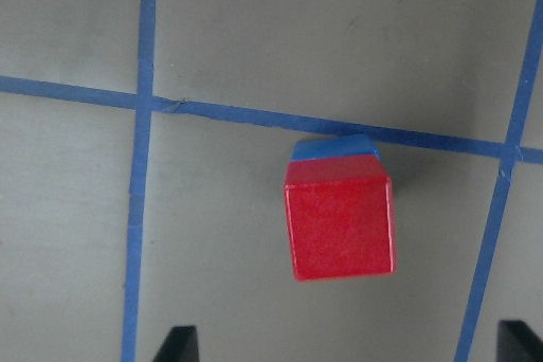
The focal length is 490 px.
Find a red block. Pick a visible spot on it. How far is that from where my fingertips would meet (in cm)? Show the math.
Where the fingertips would meet: pixel (344, 335), depth ~ 16.0 cm
Red block: pixel (338, 196), depth ~ 22.5 cm
Ahead = object depth - fingertip depth = 22.5 - 16.0 = 6.5 cm
Right of the fingertips ~ 0.2 cm
Down from the fingertips ~ -4.0 cm
Total distance = sqrt(ahead**2 + right**2 + down**2) = sqrt(6.5**2 + 0.2**2 + (-4.0)**2) = 7.6 cm
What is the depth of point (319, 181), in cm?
22.7
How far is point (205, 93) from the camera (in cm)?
31.1
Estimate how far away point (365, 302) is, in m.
0.344
